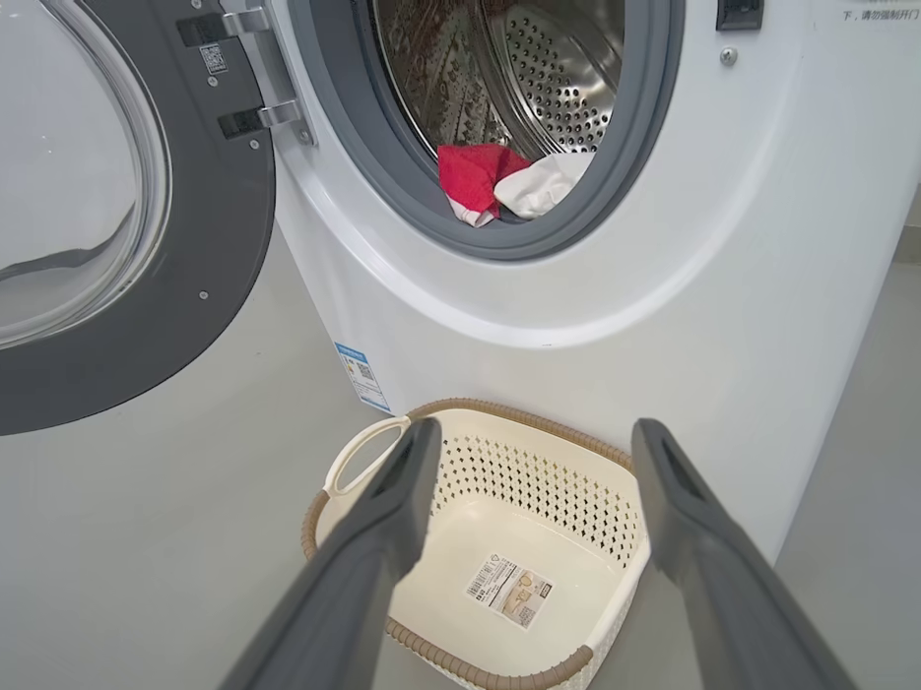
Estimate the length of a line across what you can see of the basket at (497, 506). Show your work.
Physical size ~ 22.7 cm
Endpoints: (418, 655), (544, 419)
Size in the image = sqrt((544 - 418)**2 + (655 - 419)**2) = 268 px
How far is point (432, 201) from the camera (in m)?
0.461
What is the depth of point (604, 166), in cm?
31.1
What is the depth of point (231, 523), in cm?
60.9
